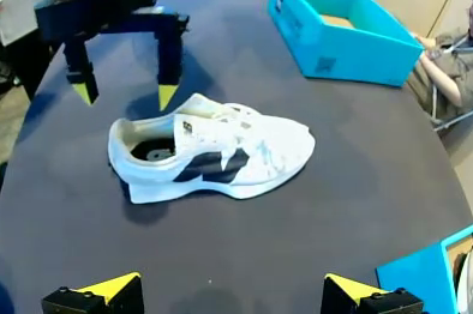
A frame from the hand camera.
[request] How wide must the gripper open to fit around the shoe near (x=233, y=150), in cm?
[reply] 12cm.
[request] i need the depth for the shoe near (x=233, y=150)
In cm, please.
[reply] 31cm.
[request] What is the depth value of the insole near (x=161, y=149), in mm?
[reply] 344mm.
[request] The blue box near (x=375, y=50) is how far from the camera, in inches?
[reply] 17in.
